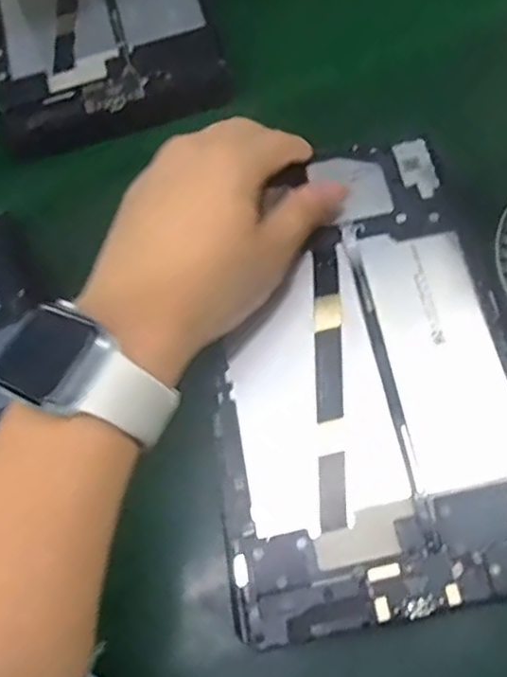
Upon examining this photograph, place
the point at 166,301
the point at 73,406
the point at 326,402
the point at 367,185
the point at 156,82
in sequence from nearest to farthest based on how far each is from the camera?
the point at 73,406, the point at 166,301, the point at 326,402, the point at 367,185, the point at 156,82

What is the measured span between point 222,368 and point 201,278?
74 mm

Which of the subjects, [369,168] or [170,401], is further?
[369,168]

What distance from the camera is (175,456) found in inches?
13.85

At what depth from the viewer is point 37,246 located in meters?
0.38

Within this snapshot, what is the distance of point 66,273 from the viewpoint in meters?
0.37

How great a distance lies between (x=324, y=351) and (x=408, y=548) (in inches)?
3.92

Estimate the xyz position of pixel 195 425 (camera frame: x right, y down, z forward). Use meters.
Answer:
(-0.030, 0.044, 0.347)

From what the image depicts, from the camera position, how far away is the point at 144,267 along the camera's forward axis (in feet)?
0.89

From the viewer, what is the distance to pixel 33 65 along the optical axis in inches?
16.75

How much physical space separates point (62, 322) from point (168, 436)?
4.25 inches

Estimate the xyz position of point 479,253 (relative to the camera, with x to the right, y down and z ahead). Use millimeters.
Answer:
(123, -46, 352)

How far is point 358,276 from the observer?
35.0 centimetres

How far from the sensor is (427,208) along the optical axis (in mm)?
355

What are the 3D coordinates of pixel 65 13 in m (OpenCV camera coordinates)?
(-0.127, -0.219, 0.437)

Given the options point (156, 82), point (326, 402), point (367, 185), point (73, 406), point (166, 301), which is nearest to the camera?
point (73, 406)

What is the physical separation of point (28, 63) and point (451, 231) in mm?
291

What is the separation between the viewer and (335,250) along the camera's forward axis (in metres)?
0.36

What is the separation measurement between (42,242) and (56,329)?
0.14 m

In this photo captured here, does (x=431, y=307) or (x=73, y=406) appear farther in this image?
(x=431, y=307)

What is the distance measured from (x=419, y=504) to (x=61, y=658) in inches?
6.27

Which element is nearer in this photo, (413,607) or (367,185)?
(413,607)

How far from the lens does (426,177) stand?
0.36 metres
